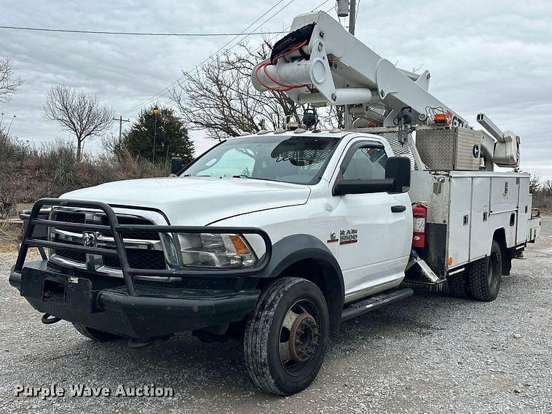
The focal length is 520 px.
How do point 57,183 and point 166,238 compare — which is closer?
point 166,238

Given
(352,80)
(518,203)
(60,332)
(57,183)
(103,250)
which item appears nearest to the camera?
(103,250)

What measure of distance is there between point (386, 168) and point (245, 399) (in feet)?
7.33

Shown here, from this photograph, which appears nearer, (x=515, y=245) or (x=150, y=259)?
(x=150, y=259)

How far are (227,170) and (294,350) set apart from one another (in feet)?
6.21

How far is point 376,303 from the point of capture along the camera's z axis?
476 cm

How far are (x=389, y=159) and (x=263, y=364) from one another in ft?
6.82

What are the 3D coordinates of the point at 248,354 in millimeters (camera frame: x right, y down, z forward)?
(-185, 999, 3521)

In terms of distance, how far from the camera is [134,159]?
75.0ft

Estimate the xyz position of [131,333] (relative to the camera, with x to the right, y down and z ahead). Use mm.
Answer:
(-900, 787, 3236)

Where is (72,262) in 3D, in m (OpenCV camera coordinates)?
(-1.46, 0.40, 3.74)

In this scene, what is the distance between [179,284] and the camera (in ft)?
11.1

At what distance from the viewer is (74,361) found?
4.39 meters

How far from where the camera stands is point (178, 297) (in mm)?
3199

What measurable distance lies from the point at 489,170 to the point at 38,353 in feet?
22.7

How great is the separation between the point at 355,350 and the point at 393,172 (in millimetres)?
1672

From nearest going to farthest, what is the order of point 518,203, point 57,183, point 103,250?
point 103,250 → point 518,203 → point 57,183

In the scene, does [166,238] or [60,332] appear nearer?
[166,238]

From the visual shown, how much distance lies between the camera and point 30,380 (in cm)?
396

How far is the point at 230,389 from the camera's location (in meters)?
3.84

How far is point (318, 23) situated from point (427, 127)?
1914 millimetres

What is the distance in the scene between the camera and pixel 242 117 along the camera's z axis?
67.6 ft

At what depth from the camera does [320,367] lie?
13.2 feet
